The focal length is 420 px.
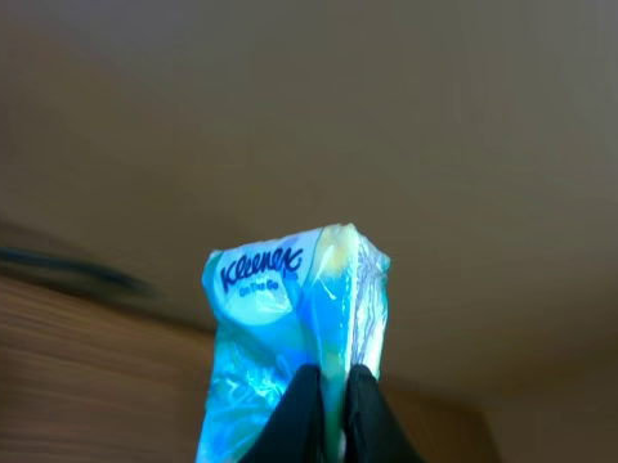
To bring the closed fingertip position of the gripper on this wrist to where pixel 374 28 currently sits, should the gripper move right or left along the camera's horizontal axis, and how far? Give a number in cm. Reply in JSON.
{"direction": "right", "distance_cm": 2.0}

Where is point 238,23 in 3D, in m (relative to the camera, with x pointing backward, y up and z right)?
(-0.152, 0.075, -0.025)

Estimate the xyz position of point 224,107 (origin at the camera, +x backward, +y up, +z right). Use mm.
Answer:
(-178, 52, -35)

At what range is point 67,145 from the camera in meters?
0.18

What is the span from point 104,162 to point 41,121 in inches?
1.12

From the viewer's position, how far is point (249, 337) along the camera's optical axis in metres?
0.11

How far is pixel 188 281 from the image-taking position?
0.27m

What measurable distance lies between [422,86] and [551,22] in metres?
0.06

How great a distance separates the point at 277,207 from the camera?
23.3 centimetres

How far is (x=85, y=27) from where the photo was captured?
5.72 inches

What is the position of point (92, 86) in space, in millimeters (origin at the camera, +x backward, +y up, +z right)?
(-163, 55, -82)

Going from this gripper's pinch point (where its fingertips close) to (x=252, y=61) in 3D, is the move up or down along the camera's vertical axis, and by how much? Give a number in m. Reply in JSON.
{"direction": "up", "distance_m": 0.101}

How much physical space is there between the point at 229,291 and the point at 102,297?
0.18 meters

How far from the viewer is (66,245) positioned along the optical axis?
0.23m

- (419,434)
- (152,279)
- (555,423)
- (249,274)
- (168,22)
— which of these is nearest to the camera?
(249,274)

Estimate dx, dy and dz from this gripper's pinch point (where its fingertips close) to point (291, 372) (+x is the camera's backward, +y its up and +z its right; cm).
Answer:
(-0.6, 0.1, -1.0)

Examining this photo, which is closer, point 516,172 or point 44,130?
point 44,130

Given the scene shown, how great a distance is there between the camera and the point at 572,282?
387 mm

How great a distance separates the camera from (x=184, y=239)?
24.2 cm

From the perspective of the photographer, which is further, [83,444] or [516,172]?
[516,172]

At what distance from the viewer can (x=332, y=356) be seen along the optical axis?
3.57 inches

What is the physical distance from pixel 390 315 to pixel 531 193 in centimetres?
16.3

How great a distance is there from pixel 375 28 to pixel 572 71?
10.4 centimetres

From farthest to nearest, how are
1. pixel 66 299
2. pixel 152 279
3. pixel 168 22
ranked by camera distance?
pixel 152 279 > pixel 66 299 > pixel 168 22

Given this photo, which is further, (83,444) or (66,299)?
(66,299)

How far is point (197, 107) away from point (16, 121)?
0.07 metres

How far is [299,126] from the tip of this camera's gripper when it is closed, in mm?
128
